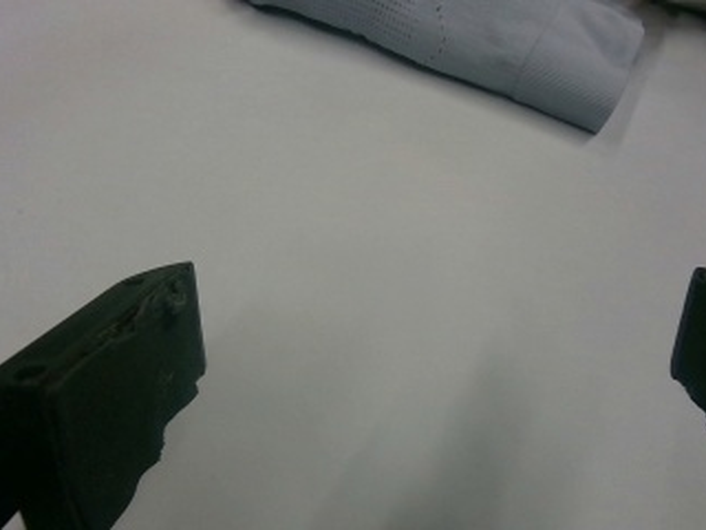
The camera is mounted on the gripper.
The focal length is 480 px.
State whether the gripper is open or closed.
The gripper is open, with its two fingers spread apart.
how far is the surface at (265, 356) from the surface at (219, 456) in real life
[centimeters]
3.5 cm
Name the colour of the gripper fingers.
Very dark, nearly black.
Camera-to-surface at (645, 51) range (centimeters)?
33.5 cm
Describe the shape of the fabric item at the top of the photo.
It is a long, narrow strip or roll with a blunt end.
